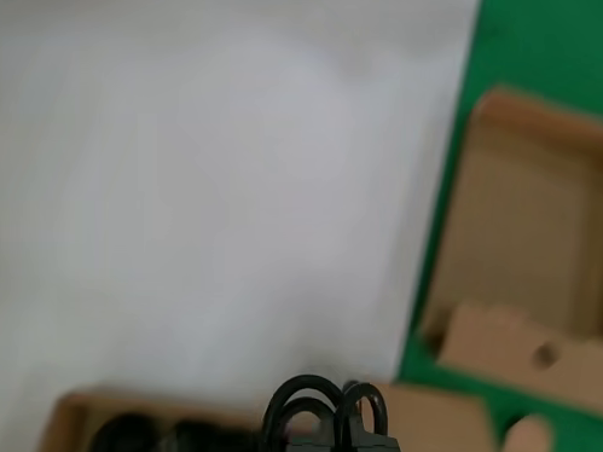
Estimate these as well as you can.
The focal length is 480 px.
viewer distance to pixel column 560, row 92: 506 millimetres
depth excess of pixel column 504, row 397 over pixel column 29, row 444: 56 millimetres
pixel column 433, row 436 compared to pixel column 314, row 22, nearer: pixel column 433, row 436
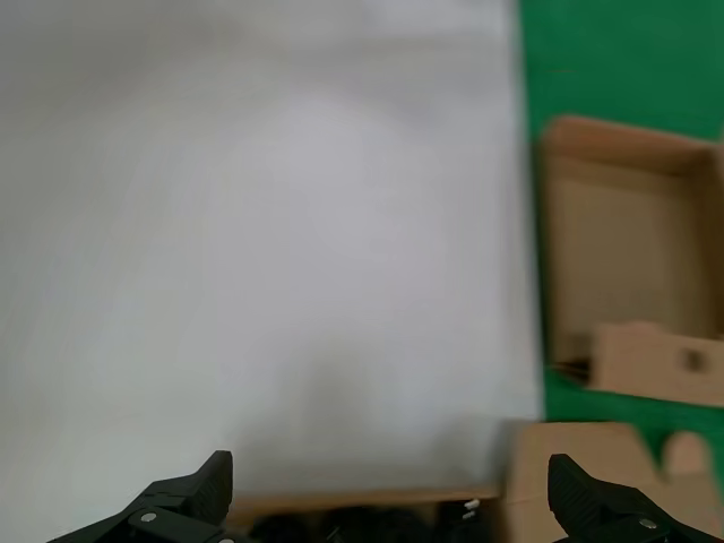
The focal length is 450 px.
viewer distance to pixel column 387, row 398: 340 millimetres
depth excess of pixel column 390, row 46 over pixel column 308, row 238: 103 millimetres
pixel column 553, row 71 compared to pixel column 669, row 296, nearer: pixel column 669, row 296
